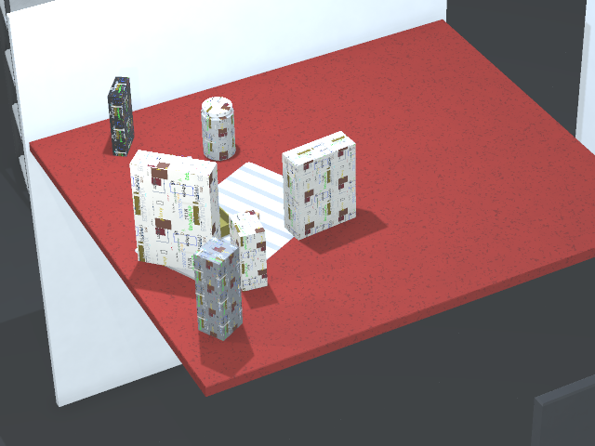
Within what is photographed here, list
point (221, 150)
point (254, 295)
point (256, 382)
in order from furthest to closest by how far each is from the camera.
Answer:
1. point (256, 382)
2. point (221, 150)
3. point (254, 295)

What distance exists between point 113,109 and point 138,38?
23.5 centimetres

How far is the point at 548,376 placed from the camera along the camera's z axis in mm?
5646

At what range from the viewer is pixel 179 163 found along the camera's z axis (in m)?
4.45

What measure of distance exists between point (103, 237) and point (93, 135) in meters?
0.44

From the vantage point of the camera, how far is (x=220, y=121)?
15.951 ft

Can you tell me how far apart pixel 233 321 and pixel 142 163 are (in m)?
0.42

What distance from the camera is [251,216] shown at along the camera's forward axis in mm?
4482

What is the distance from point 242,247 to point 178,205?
181mm

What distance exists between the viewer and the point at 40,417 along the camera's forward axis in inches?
218.53

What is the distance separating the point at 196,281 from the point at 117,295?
1167 mm

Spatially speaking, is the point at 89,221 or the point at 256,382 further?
the point at 256,382

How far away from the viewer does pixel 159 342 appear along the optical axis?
5631mm

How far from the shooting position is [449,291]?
4511 millimetres

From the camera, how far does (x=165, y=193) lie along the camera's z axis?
447.1 centimetres

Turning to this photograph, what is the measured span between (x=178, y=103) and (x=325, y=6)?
1.579 feet

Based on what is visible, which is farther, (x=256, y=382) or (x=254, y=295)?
(x=256, y=382)

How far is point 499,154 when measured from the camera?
4939mm

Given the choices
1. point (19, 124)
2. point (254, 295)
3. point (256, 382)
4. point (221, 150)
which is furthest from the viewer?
point (19, 124)

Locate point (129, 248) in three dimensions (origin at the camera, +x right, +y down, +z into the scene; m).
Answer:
(-0.403, 0.061, 4.662)

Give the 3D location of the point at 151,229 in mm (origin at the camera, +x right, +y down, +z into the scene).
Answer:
(-343, 16, 4551)

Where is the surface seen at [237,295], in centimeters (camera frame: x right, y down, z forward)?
(-13.5, 16.4, 436.9)
